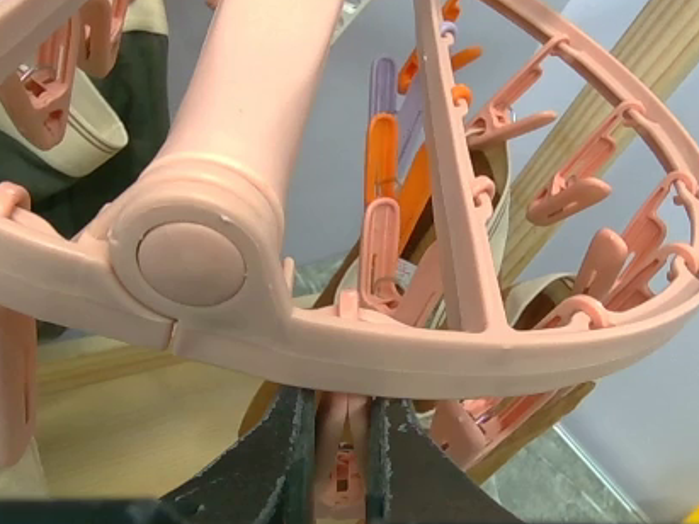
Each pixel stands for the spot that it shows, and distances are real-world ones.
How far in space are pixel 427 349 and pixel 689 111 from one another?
661mm

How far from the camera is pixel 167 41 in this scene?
383 mm

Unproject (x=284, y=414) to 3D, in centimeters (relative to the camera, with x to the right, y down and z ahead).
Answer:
(-1.1, 2.5, 11.0)

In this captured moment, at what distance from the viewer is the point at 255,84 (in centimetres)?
12.2

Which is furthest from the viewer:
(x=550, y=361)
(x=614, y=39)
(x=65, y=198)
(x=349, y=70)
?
(x=614, y=39)

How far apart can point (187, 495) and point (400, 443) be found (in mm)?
33

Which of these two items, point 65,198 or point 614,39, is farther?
point 614,39

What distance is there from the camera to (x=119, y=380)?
56.6 centimetres

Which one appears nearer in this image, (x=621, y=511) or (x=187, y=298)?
(x=187, y=298)

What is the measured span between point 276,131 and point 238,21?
0.093 ft

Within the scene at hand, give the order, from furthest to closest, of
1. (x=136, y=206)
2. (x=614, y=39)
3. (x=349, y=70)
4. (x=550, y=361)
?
(x=614, y=39)
(x=349, y=70)
(x=550, y=361)
(x=136, y=206)

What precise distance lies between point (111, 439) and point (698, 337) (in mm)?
597

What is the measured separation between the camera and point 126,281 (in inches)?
4.10

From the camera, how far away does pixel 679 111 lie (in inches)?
26.56

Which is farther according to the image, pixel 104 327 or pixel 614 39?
pixel 614 39

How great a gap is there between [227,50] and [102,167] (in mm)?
284

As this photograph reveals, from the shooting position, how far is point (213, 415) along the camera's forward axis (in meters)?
0.582

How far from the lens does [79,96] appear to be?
34.7 centimetres

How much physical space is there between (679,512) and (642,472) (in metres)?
0.061

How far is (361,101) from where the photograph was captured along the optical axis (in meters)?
0.587

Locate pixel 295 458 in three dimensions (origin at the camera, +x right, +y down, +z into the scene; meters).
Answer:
(-0.008, 0.028, 0.093)

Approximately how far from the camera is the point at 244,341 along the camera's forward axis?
11.1 centimetres

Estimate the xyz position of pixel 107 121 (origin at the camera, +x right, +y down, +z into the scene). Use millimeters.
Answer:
(-129, -74, 366)
